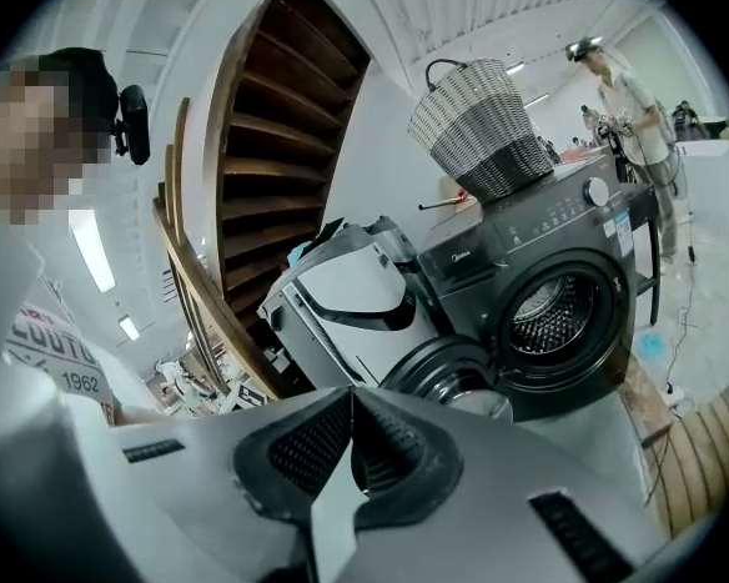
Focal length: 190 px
which one is more distant point column 402, row 131 or point column 341, row 397
Answer:
Point column 402, row 131.
which one is more distant point column 412, row 251 or point column 262, row 380
Answer:
Point column 412, row 251.
which one is more distant point column 456, row 212 or point column 277, row 315
Answer:
Point column 456, row 212.
How far is point column 456, row 212 away from point column 341, row 397, in centimetres?
Answer:
121.6 cm.
Let me know the depth of point column 272, row 244. In centimetres, please.
Answer:
144.7 cm.
Not the pixel distance, the real one: how far is point column 272, row 244 from point column 412, row 251, in centimetres?
Answer:
114.4 cm.
